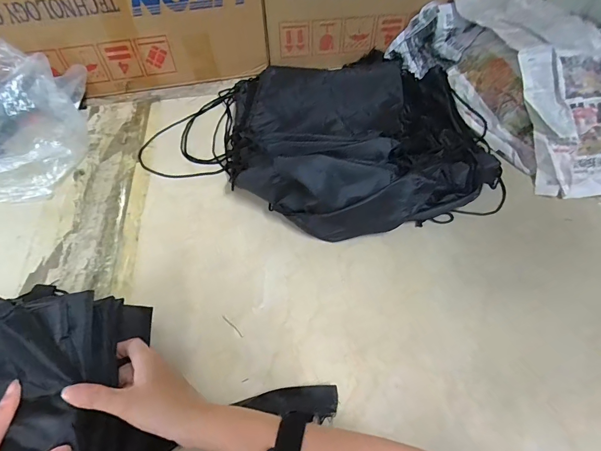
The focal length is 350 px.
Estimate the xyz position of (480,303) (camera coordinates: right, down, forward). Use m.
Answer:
(0.237, 0.102, 0.461)

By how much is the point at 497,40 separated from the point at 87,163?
30.15 inches

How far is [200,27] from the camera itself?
72.1 cm

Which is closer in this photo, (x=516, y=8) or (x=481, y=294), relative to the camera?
(x=481, y=294)

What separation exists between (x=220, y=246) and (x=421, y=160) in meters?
0.340

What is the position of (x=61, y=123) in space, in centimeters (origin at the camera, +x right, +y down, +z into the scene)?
(-43.8, -18.6, 64.4)

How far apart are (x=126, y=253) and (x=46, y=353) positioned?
0.752 ft

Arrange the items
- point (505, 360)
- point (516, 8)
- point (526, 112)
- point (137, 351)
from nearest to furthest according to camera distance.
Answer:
1. point (137, 351)
2. point (505, 360)
3. point (526, 112)
4. point (516, 8)

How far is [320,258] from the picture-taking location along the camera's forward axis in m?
0.517

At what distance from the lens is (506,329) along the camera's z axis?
44.3cm

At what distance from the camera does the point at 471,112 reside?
2.154ft

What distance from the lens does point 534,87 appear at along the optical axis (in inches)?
22.20

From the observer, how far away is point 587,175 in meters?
0.554

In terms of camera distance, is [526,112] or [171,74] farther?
[171,74]

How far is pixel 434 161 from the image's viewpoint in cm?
54.4

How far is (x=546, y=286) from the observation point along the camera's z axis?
18.13 inches

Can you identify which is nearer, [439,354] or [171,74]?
[439,354]

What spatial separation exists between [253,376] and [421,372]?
0.652 ft

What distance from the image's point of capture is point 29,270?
1.657 ft

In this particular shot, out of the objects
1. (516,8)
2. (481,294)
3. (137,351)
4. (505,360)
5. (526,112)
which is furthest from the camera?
(516,8)

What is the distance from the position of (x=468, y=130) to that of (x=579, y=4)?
1.583 feet

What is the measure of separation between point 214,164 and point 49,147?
0.269 metres

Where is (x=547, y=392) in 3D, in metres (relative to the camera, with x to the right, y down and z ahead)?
(0.280, 0.190, 0.399)
